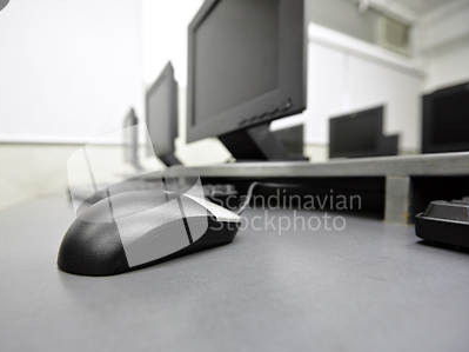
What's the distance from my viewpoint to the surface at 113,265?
Roughly 170 mm
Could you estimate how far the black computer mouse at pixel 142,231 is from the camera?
Roughly 176 mm
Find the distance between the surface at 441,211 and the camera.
Roughly 203 mm
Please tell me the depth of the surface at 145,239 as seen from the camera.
Roughly 176 mm
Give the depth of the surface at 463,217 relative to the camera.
Roughly 194 mm
